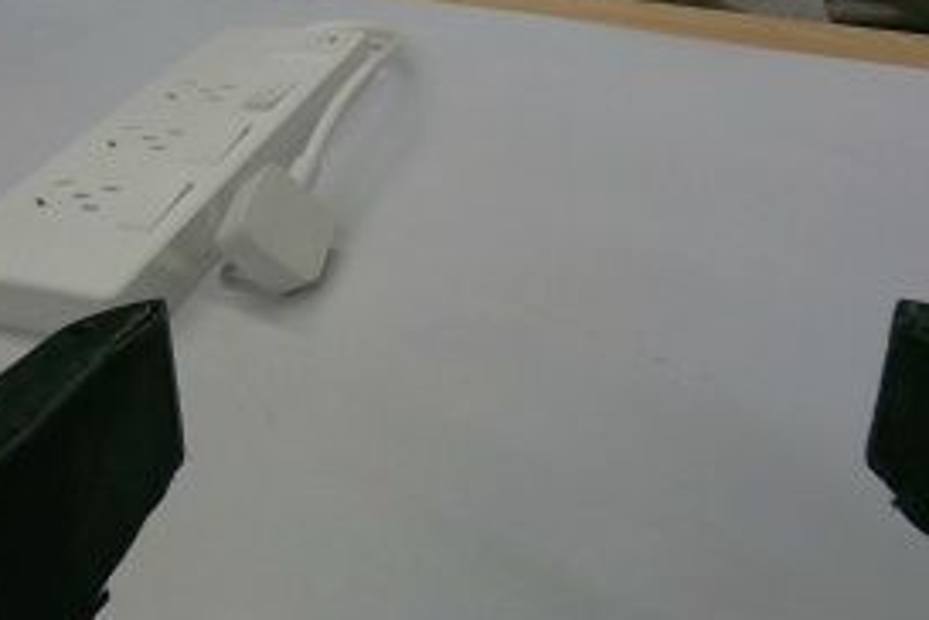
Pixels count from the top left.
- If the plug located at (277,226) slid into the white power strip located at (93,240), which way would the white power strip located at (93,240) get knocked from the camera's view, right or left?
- left
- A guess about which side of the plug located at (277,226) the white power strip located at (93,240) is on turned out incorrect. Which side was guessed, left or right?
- right
